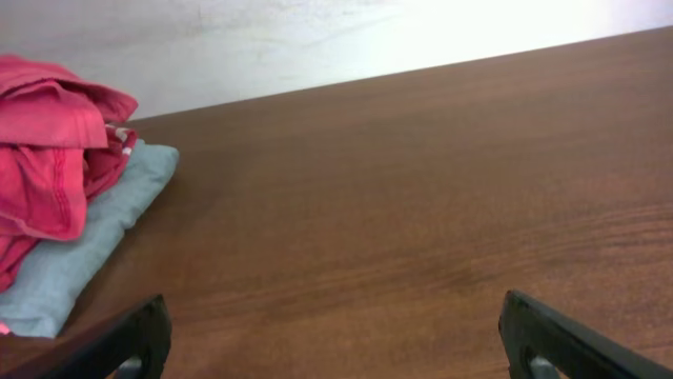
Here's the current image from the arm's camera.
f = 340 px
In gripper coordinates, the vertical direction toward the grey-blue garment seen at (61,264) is down.
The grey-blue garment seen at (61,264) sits 11.4 inches from the gripper's fingertips.
